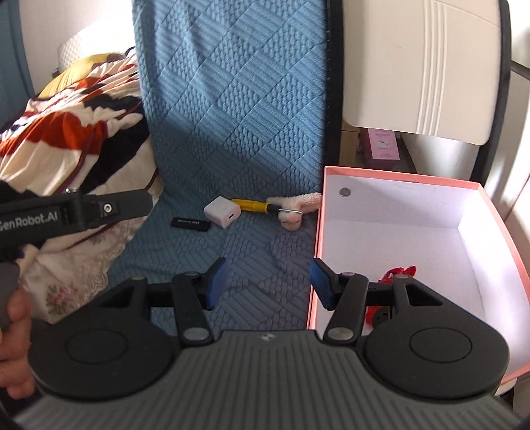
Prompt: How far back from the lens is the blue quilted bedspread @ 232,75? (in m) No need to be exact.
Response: 0.36 m.

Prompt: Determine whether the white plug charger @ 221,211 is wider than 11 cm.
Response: Nope.

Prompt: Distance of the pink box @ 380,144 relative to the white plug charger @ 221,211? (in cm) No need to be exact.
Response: 102 cm.

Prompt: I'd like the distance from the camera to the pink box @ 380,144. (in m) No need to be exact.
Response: 1.15 m.

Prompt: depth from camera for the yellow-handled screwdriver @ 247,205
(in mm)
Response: 474 mm.

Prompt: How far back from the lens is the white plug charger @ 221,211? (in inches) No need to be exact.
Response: 18 in.

